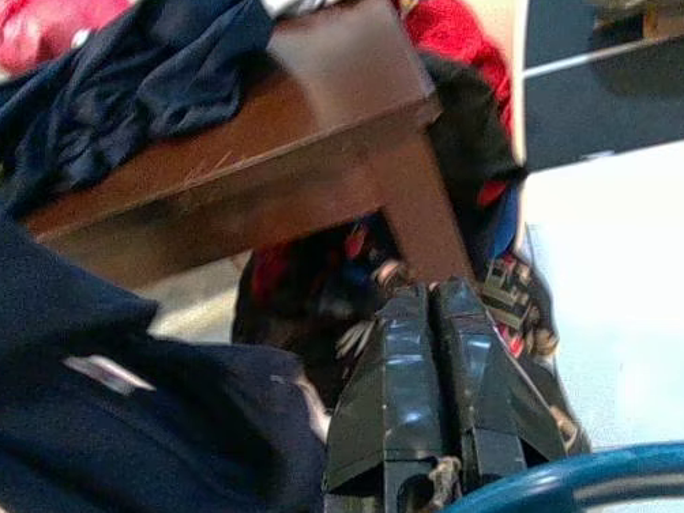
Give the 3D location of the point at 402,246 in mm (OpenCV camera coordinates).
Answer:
(42, -7, 382)

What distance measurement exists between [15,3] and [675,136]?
118.5 centimetres

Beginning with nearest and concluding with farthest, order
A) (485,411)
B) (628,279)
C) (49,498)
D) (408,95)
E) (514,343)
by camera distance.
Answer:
(485,411) → (49,498) → (408,95) → (514,343) → (628,279)

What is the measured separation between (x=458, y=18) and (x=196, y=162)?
33.5 centimetres

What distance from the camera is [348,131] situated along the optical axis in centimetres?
32.9

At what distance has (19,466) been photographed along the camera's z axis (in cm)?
18.5

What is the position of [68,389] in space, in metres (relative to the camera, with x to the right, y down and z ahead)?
(-0.095, 0.046, 0.201)

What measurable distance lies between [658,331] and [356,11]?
68.9 centimetres

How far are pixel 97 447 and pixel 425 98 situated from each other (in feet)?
0.770

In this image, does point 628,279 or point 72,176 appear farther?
point 628,279

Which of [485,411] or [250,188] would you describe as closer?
[485,411]

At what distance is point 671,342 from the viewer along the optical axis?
0.826 meters

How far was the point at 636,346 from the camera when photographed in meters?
0.844

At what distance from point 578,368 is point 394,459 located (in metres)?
0.888

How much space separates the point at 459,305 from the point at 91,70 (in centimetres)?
39.5

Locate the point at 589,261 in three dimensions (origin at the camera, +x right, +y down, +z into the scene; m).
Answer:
(0.452, 0.010, 0.991)

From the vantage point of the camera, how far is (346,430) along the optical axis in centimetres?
6.9

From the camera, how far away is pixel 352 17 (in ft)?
1.585

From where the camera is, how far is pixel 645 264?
939mm

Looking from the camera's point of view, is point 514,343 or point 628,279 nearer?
point 514,343

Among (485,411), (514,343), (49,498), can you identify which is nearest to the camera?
(485,411)

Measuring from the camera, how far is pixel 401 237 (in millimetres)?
376

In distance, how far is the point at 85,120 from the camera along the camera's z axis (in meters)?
0.408
